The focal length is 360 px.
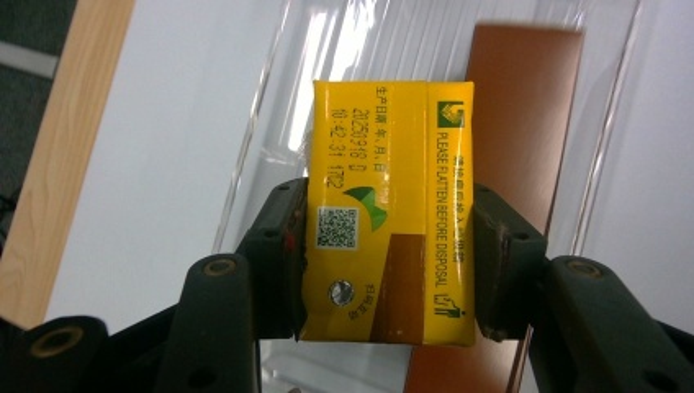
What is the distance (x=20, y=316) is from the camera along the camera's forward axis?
31.9cm

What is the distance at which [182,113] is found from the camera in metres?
0.278

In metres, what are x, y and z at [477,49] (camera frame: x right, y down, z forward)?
(0.064, -0.070, 0.170)

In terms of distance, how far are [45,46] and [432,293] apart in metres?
1.560

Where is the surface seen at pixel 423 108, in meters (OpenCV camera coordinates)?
(0.020, -0.023, 0.093)

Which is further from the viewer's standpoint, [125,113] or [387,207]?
[125,113]

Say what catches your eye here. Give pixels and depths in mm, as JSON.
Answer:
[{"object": "yellow drink carton", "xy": [390, 210], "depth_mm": 91}]

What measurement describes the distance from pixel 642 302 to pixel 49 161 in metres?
0.475

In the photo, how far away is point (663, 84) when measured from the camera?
0.202m

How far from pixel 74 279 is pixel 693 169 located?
0.437 metres

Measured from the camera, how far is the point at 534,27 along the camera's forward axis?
16.4cm

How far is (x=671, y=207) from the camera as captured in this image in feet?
0.645

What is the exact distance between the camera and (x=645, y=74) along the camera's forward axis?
0.672 ft

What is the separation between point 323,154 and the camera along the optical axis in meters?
0.094

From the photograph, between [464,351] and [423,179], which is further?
[464,351]

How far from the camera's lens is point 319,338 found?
8.8cm

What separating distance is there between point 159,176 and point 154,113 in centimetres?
5.2
